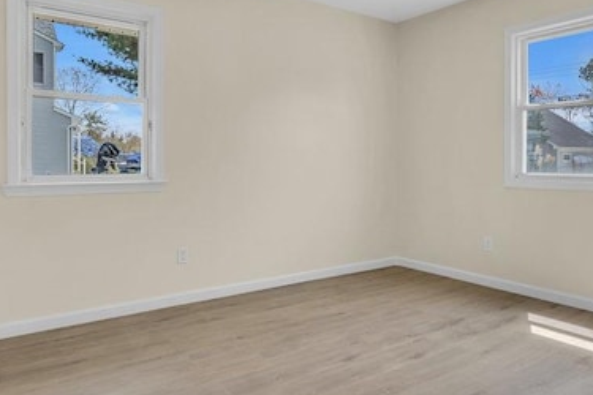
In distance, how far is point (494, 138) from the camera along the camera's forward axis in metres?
4.34

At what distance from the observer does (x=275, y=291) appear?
4287 mm

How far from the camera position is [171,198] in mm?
3788

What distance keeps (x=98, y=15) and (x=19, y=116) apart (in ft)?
3.08

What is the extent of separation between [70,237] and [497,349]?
116 inches

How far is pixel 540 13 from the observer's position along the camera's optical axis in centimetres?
386

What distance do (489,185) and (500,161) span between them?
249 mm

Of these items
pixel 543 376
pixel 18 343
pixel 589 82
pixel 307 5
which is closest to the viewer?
pixel 543 376

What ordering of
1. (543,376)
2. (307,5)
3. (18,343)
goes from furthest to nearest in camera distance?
(307,5) > (18,343) > (543,376)

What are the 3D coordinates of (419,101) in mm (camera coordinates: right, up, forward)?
(1340, 1047, 5008)

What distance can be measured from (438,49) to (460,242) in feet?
6.53

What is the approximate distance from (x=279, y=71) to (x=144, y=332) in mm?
2506

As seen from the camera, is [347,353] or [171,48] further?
[171,48]

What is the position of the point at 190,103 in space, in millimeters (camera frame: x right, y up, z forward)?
(-870, 782, 3819)

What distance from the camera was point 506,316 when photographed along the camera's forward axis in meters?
3.58

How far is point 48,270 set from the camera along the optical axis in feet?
10.8

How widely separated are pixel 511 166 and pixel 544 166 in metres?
0.27

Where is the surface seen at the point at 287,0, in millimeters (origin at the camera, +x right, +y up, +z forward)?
(-88, 1874, 4324)

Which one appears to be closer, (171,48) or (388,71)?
(171,48)

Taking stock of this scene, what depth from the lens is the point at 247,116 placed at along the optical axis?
4.15m

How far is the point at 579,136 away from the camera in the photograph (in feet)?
12.4

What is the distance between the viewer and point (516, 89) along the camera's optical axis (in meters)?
4.16

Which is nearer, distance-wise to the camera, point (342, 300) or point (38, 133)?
point (38, 133)
